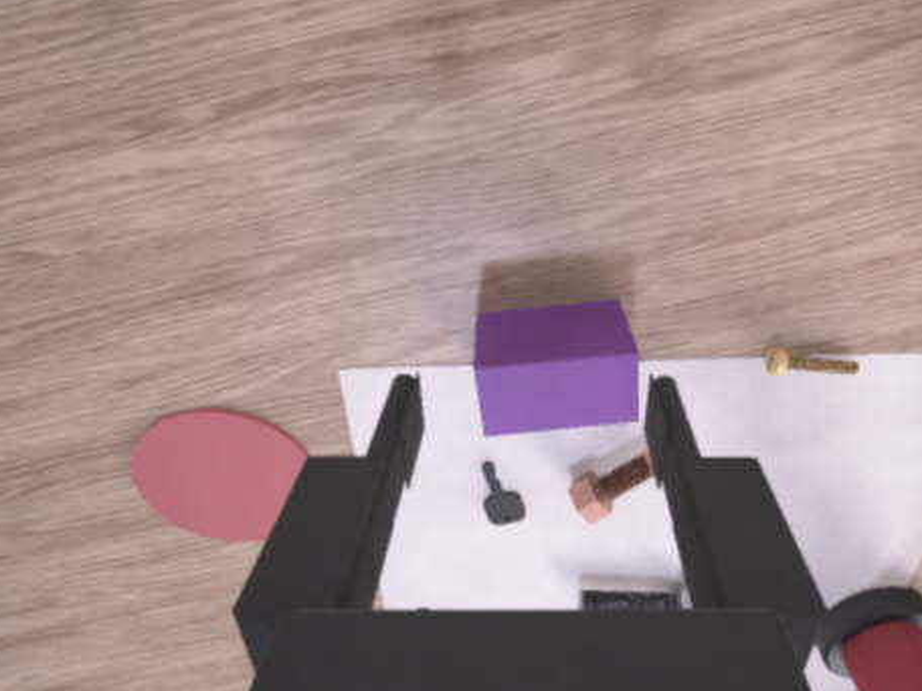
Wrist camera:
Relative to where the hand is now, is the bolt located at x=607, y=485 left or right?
For the bolt located at x=607, y=485, it's right.
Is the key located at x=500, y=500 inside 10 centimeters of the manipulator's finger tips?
Nope
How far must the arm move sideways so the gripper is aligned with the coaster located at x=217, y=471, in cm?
Roughly 18.1 centimeters to the left.
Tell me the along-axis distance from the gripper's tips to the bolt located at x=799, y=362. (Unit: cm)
Roughly 13.1 centimeters.
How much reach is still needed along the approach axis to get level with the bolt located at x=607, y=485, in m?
That'd be 0.121 meters.
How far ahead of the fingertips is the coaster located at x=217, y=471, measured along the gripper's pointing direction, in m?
Around 0.122 meters to go.
